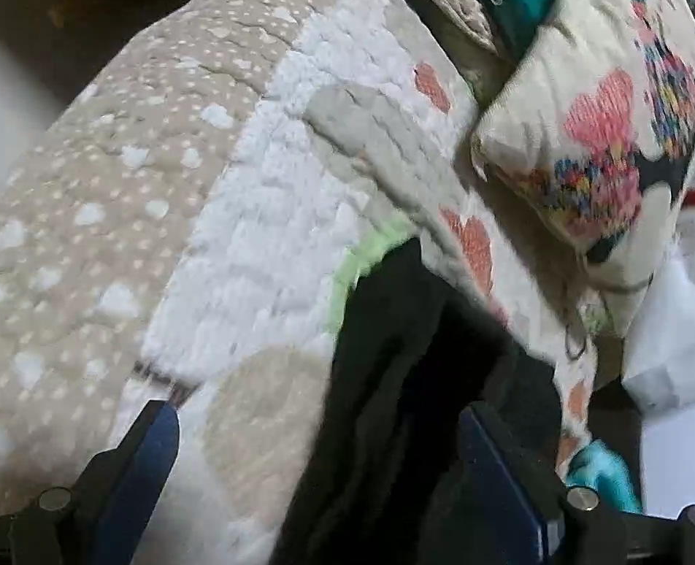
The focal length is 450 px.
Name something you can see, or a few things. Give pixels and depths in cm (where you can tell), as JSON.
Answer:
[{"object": "black pants", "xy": [394, 466]}, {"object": "patterned quilt", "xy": [248, 233], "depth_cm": 18.0}]

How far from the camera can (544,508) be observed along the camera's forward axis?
0.071 metres

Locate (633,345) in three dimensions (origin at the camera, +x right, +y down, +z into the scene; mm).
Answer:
(445, 96, 590)

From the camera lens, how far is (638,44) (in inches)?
11.53

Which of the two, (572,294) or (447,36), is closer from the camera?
(447,36)

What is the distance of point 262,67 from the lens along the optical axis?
205 millimetres

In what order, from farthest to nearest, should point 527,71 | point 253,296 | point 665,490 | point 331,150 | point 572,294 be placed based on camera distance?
point 665,490, point 572,294, point 527,71, point 331,150, point 253,296

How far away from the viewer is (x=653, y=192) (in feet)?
1.155

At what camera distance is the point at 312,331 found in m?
0.194

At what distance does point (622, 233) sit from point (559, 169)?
11.9 cm

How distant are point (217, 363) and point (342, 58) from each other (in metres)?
0.184

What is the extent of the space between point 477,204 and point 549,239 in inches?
7.09

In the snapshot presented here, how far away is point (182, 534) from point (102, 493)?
86 mm

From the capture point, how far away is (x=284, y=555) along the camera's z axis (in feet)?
0.511

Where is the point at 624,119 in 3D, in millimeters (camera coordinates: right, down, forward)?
(232, -134, 304)

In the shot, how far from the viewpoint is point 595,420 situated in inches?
25.51

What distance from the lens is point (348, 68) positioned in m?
0.241

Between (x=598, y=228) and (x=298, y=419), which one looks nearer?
(x=298, y=419)
